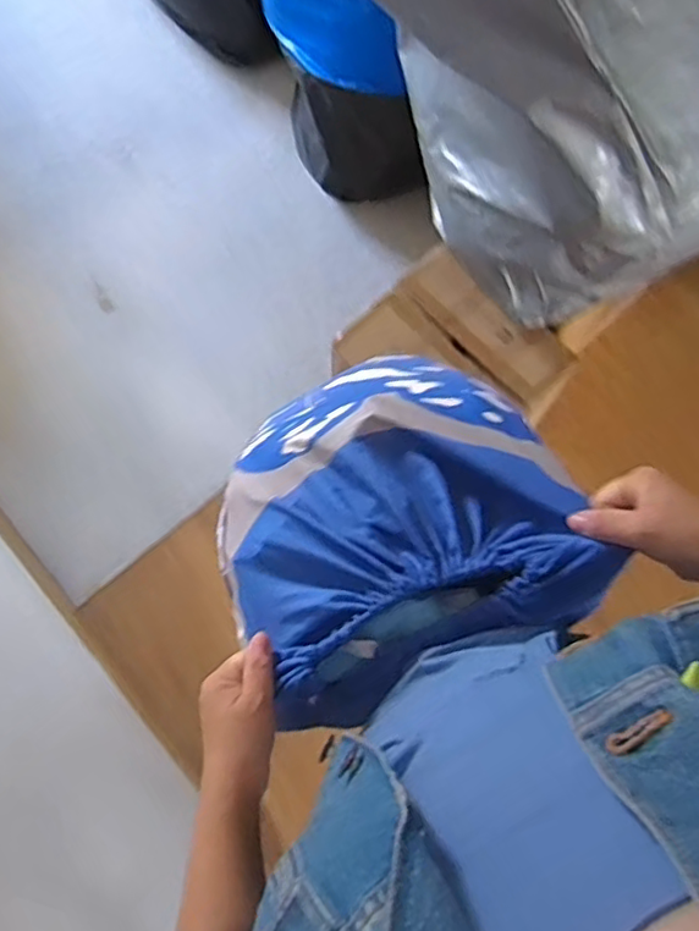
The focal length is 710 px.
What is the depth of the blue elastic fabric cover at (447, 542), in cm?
60.6
